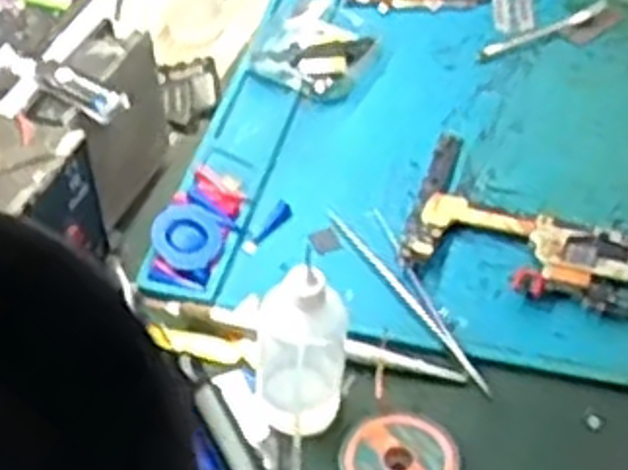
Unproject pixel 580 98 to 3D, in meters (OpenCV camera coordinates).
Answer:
(0.139, -0.073, 0.639)

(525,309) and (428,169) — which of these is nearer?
(525,309)

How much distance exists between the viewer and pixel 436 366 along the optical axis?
1.707 feet

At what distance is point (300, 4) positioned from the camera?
27.56 inches

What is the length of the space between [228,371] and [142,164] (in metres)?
0.127

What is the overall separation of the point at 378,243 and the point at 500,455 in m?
0.122

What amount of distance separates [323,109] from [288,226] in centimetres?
8.7

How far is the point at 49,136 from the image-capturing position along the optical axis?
20.03 inches

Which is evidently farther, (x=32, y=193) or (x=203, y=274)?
(x=203, y=274)

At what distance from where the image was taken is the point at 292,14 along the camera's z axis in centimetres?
69.6

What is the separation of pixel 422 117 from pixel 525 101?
0.053 m

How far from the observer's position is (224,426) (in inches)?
19.16

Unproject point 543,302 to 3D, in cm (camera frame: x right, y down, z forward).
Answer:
(10.0, 2.9, 53.7)

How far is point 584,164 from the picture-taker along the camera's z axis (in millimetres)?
601

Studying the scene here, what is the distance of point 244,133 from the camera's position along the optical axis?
62.3 centimetres

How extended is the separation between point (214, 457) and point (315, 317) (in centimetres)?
7.3

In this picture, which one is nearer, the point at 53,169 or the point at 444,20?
the point at 53,169

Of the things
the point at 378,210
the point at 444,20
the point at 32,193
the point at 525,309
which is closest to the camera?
the point at 32,193

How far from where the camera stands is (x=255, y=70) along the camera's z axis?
65.2cm

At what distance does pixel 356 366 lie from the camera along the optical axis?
52.3 centimetres

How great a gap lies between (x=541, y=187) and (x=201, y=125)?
18.2cm

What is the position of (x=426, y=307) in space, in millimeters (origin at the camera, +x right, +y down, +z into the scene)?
(50, 33, 540)

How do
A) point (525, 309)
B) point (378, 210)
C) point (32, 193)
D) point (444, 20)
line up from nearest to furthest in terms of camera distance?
1. point (32, 193)
2. point (525, 309)
3. point (378, 210)
4. point (444, 20)
